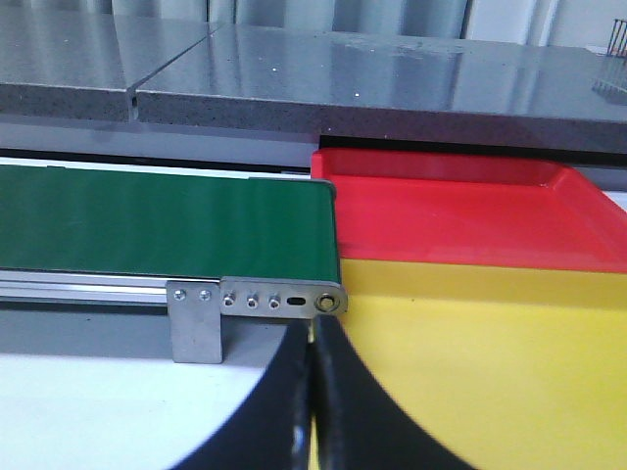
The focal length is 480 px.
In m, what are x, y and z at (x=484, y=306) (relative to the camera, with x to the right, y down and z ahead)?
(0.143, 0.068, 0.398)

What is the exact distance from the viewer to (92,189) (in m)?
0.40

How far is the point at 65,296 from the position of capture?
1.001 feet

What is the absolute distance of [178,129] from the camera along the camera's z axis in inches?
23.48

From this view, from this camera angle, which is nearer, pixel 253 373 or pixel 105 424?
pixel 105 424

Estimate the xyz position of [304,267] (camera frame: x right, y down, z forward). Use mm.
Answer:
(-4, 29, 317)

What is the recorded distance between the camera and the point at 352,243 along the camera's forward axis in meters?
0.47

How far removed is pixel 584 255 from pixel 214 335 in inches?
14.68

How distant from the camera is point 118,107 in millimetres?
567

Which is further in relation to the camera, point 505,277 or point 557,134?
point 557,134

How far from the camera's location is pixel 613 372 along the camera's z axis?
0.34 m

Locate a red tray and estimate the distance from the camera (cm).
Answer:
(461,211), 54.8 cm

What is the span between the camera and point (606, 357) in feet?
1.17

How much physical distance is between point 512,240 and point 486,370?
0.657 feet

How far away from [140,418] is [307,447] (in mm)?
262

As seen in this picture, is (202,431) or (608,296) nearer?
(202,431)

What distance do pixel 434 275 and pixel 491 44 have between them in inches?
32.34

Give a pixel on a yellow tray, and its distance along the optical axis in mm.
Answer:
[490,352], 353 mm

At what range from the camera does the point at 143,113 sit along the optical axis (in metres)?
0.57
